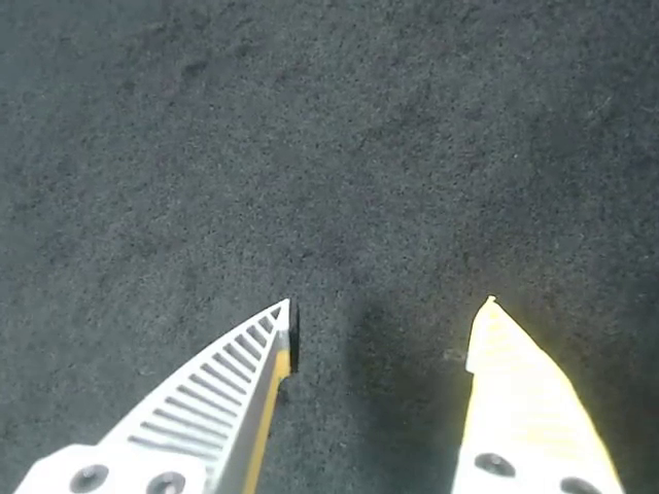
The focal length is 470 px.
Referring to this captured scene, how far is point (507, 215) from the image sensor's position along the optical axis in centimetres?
14.2

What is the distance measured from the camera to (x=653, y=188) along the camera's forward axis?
136 millimetres

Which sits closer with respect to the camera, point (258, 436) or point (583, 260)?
point (258, 436)

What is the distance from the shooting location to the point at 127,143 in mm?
167

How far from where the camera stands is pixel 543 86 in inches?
5.69

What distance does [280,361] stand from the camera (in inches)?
4.38

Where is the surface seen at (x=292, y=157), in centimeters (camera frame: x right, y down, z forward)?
(-0.8, -2.8, 15.6)

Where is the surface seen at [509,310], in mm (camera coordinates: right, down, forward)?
(56, 20, 138)

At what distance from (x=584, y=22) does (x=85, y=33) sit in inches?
6.76

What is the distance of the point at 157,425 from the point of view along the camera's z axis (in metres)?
0.084

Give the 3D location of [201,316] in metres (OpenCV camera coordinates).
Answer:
(-0.038, 0.025, 0.154)

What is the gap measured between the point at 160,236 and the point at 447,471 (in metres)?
0.116

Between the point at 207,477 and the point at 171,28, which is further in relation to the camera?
the point at 171,28

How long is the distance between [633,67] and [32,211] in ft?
0.670

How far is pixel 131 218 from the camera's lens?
0.163 metres

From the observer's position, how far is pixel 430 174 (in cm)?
14.7

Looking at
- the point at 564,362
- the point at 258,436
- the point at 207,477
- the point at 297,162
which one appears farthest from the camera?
the point at 297,162

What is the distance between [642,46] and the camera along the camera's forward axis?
0.141m

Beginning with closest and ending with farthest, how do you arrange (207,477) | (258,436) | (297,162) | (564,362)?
(207,477) < (258,436) < (564,362) < (297,162)

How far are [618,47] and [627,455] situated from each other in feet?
0.390

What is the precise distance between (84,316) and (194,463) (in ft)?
0.349

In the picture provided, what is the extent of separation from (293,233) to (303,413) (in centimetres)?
5.6

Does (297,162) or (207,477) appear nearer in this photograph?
(207,477)
